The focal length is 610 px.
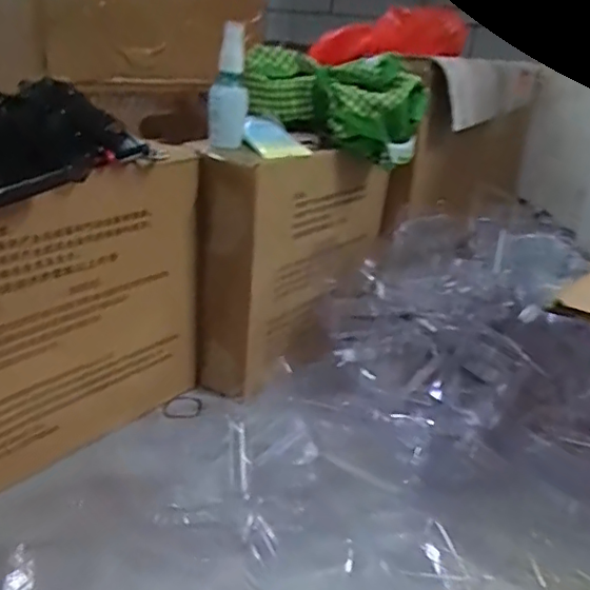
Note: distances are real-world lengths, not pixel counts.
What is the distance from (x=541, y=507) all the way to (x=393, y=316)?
269 millimetres

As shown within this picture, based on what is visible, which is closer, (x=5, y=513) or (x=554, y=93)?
(x=5, y=513)

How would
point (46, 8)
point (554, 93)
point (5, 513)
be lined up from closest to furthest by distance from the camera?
point (5, 513), point (46, 8), point (554, 93)

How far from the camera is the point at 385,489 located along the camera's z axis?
55.9 cm

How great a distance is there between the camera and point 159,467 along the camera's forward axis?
0.564 metres

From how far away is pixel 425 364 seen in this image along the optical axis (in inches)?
25.81

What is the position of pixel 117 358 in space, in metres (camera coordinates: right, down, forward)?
(-0.179, 0.064, 0.612)

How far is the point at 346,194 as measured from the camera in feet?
2.417

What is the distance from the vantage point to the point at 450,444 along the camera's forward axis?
0.575 metres

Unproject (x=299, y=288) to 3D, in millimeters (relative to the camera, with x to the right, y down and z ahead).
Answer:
(6, -8, 716)

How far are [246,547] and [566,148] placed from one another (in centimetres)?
80.5

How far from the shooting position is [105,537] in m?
0.497

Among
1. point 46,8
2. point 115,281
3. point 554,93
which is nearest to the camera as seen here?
point 115,281

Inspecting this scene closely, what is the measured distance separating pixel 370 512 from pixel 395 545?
0.113ft

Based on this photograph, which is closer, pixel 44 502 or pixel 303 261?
pixel 44 502

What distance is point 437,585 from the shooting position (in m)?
0.487

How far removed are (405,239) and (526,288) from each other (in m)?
0.153

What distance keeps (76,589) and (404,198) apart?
599mm

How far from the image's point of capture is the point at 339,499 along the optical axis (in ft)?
1.776

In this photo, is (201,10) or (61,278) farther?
(201,10)

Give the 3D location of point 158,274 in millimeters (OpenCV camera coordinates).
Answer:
(-138, -21, 614)

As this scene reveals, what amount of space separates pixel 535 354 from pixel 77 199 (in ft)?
1.680

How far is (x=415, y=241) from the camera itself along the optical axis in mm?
742
